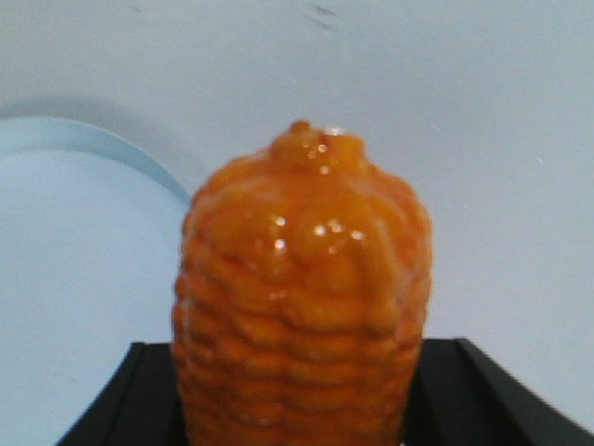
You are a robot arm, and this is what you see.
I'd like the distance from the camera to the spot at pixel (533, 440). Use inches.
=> Its depth is about 3.1 in.
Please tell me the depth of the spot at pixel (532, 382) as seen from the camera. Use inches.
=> Somewhere near 10.4 in.
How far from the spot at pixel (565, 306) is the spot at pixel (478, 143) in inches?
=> Straight line: 3.3 in.
